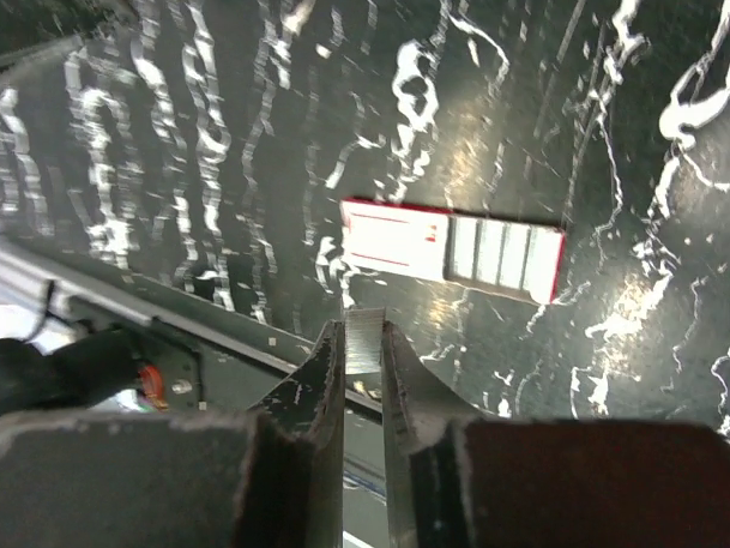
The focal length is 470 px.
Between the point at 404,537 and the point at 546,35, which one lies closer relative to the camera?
the point at 404,537

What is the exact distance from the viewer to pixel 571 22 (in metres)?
0.206

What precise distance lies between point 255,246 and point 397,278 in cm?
11.7

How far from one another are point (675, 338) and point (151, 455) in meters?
0.252

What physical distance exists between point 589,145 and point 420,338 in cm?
14.7

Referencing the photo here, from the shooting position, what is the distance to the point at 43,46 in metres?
0.116

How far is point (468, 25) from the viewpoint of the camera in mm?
229

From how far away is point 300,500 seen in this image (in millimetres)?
55

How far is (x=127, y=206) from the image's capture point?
415mm

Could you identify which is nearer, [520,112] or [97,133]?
[520,112]

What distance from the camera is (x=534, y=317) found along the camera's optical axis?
255 millimetres

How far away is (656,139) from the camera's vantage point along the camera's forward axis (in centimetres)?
20.3

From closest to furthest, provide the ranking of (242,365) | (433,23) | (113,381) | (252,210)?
(433,23) < (252,210) < (242,365) < (113,381)

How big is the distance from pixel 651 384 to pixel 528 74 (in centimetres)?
16.6

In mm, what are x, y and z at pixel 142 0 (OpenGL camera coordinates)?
(-158, 194, -333)

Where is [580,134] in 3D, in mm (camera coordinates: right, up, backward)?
(101, 65, -218)

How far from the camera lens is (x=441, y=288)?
0.279 meters

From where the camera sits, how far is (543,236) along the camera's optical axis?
0.767 ft

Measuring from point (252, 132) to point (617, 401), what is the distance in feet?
0.906

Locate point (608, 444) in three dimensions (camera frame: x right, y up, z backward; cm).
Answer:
(1.7, -1.2, -3.3)

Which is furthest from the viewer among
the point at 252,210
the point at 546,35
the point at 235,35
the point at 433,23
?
the point at 252,210

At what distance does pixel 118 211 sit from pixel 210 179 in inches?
5.13
